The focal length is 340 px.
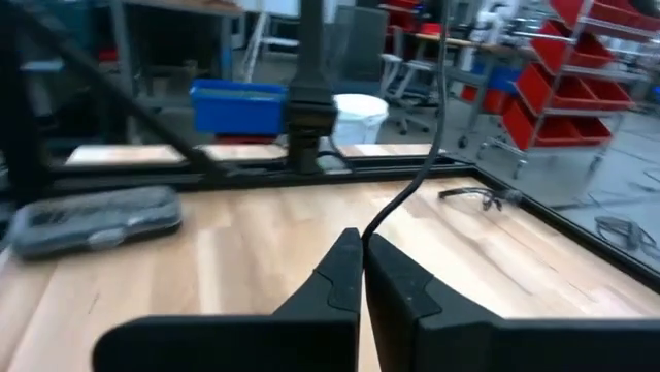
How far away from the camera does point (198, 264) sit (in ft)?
1.175

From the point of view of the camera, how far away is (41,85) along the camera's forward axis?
1850mm

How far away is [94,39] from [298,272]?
2.126m

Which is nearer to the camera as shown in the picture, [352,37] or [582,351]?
[582,351]

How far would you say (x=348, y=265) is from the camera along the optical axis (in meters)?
0.079

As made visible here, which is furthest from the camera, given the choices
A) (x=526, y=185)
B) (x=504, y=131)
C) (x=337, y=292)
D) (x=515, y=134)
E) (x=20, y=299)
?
(x=504, y=131)

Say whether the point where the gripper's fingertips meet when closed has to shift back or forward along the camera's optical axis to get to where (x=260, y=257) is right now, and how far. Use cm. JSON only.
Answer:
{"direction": "forward", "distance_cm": 27.3}

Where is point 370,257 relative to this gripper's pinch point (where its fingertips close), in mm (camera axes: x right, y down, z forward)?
(0, 0, -21)

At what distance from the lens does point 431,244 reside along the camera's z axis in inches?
17.80

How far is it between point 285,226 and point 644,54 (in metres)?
4.105

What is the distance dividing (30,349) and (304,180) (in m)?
0.373

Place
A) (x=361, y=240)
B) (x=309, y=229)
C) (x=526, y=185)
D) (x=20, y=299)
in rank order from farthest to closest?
(x=526, y=185) → (x=309, y=229) → (x=20, y=299) → (x=361, y=240)

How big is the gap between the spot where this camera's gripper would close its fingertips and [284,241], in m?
0.315

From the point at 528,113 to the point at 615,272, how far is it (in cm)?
283.5

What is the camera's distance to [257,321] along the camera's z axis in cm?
3.5

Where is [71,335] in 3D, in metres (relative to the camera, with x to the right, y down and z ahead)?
(-0.210, 0.119, 0.266)

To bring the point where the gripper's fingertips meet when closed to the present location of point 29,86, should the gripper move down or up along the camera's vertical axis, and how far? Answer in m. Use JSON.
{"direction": "up", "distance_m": 0.132}

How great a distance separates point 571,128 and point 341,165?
10.436 feet

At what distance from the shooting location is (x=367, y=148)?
2.465 feet

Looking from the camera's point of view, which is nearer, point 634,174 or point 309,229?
point 309,229

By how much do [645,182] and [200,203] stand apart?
4202 mm

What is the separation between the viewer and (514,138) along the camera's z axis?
2.949 metres

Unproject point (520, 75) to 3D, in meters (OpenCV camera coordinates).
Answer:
(1.628, -0.962, 2.860)

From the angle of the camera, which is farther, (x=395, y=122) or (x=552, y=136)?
(x=395, y=122)

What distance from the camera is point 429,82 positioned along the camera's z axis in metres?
3.909

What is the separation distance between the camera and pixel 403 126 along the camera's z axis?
11.757ft

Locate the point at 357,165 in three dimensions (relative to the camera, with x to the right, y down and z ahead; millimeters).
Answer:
(48, -41, 630)
